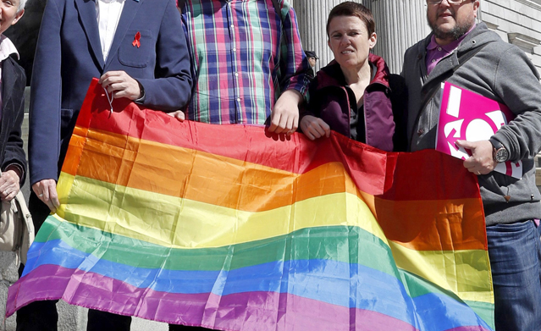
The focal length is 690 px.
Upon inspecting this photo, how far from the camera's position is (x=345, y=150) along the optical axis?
3237mm

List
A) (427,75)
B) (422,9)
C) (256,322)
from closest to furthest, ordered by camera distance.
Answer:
(256,322), (427,75), (422,9)

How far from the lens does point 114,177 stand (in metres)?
3.15

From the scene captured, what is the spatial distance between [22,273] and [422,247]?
1.74 metres

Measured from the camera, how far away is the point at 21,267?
3.00m

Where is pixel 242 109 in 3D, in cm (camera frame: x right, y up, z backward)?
(-14, 28, -339)

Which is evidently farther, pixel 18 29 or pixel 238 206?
pixel 18 29

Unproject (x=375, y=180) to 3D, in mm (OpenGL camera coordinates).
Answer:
(479, -70, -3195)

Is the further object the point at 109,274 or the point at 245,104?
the point at 245,104

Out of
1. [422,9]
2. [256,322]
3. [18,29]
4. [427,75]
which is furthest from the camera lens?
[422,9]

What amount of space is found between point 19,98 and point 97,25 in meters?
0.49

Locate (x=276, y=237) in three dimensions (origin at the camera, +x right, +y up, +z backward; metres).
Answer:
(0.02, -0.32, -3.08)

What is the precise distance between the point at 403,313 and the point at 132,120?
148 centimetres

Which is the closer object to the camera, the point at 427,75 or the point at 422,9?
the point at 427,75

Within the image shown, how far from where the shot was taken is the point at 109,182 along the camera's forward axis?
3145 millimetres

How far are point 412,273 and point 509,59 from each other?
40.4 inches

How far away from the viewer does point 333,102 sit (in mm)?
3324

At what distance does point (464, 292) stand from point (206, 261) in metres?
1.10

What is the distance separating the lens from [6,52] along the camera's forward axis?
3083 millimetres

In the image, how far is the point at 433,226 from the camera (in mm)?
3088

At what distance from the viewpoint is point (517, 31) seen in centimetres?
2865

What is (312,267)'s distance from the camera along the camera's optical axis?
9.57ft

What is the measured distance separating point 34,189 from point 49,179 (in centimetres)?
11
